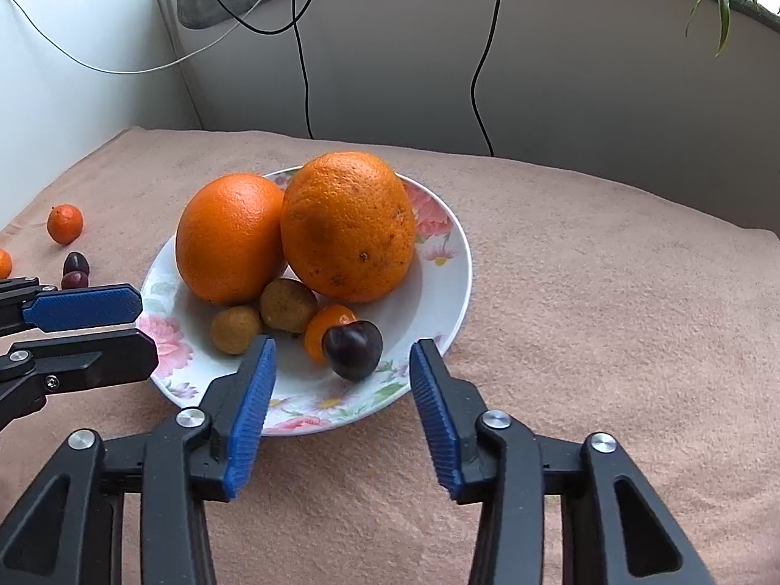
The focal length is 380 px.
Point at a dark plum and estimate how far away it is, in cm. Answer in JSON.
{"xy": [352, 347], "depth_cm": 14.3}
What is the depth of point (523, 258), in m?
0.204
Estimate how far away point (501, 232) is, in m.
0.223
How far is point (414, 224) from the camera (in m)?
0.189
